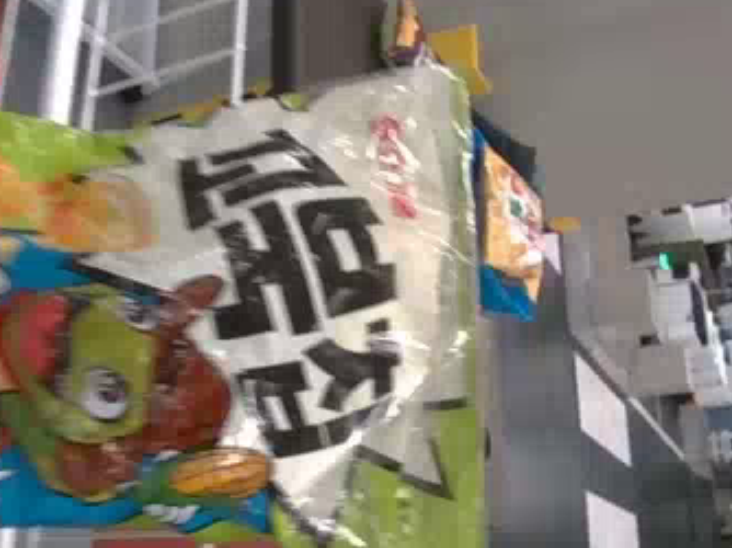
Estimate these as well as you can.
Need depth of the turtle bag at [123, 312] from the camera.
0.231 m

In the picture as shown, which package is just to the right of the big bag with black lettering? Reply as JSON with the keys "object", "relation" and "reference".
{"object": "blue and orange package", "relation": "right of", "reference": "big bag with black lettering"}

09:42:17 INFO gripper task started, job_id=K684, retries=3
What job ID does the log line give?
K684

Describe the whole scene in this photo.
A shiny snack bag with big black Korean letters and a green cartoon character fills much of the view, turned on its side. Behind it are a smaller blue and orange package and some white metal bars. The blurry background shows a grey surface, a dark floor with white patches, and cluttered white and grey objects on the right.

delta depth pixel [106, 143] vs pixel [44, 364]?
0.052 m

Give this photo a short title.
Korean snack bag up close

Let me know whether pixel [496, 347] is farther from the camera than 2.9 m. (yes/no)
yes

